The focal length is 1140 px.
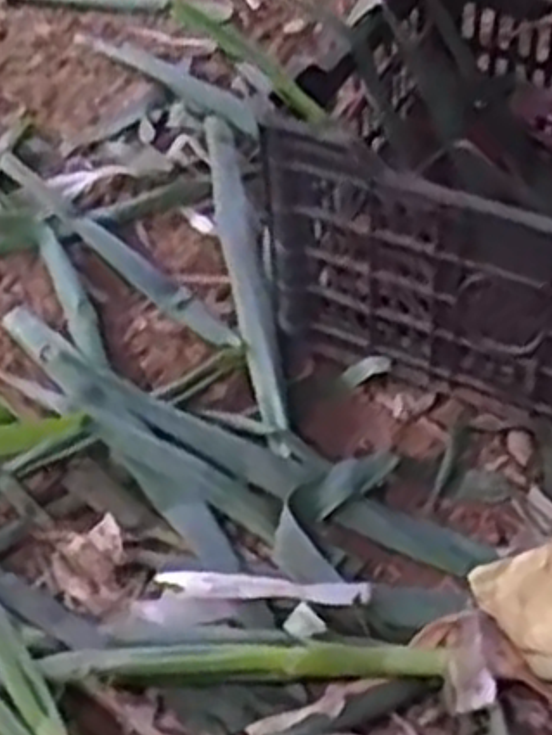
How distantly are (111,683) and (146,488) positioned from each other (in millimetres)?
196

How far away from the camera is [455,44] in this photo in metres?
1.18

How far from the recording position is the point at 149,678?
87.6 centimetres

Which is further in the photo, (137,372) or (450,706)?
(137,372)

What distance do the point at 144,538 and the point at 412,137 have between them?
48.0cm

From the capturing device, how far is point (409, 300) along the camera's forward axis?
1.03m

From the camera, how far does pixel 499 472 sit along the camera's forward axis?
1007 millimetres

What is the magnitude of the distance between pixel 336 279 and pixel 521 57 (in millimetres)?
311

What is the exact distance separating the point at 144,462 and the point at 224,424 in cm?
8.3

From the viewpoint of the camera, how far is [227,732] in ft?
2.79

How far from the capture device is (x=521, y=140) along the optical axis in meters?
1.20

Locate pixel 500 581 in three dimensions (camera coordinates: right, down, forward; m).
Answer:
(0.179, 0.171, 0.890)

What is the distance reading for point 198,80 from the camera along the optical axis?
1.42 metres

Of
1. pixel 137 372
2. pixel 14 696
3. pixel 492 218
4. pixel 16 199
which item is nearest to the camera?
pixel 14 696

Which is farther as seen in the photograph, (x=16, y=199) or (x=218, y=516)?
(x=16, y=199)

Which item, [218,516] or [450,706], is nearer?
[450,706]

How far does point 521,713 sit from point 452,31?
2.221 ft

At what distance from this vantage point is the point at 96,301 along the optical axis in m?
1.18

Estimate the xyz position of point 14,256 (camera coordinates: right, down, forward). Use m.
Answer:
(-0.263, -0.110, 1.223)

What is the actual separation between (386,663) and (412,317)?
0.33 m

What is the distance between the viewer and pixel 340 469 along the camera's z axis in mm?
1007

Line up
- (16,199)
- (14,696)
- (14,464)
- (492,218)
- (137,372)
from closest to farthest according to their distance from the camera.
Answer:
(14,696)
(492,218)
(14,464)
(137,372)
(16,199)

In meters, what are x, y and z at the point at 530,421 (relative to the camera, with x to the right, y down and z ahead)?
(0.234, 0.049, 1.039)
